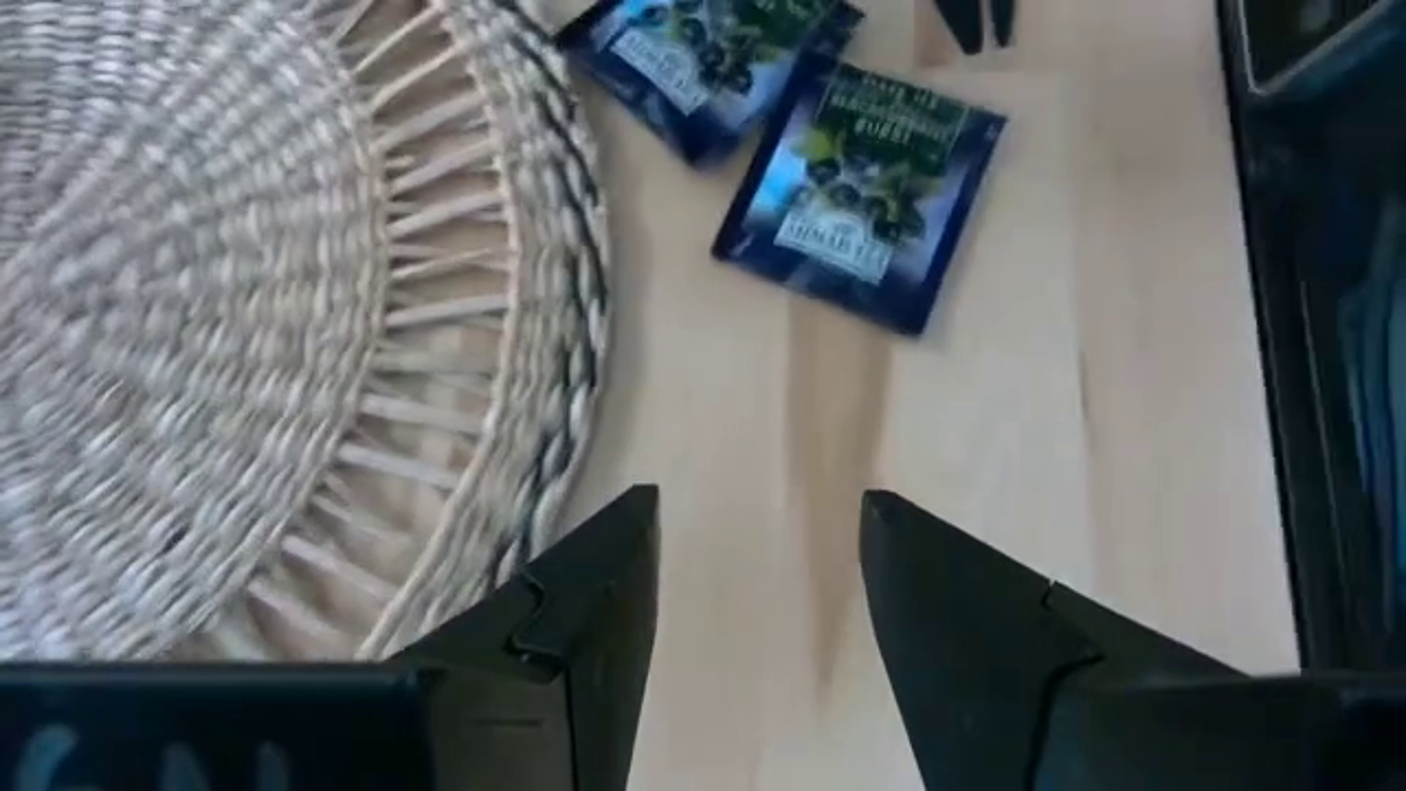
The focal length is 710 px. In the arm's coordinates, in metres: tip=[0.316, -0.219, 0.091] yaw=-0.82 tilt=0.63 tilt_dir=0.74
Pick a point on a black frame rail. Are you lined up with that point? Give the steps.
Black frame rail: pixel (1319, 330)
Where the gripper would land if it went straight down: (745, 560)
Error right in the image ≈ 0.154 m
Error up in the image ≈ 0.058 m
Image right, in the arm's axes = (cos(yaw), sin(yaw)) = (cos(-0.82), sin(-0.82)) = (0.682, -0.731)
Image up, in the arm's axes = (-sin(yaw), cos(yaw)) = (0.731, 0.682)
Move = error right · image right + error up · image up = 0.154 · (0.682, -0.731) + 0.058 · (0.731, 0.682) = (0.147, -0.073) m
New position = tip + move = (0.316, -0.219) + (0.147, -0.073) = (0.463, -0.292) m
Distance to move = √(0.147² + (-0.073)²) = 0.164 m
Lined up (within 0.02 m)? 0.164 ≥ 0.02, so no
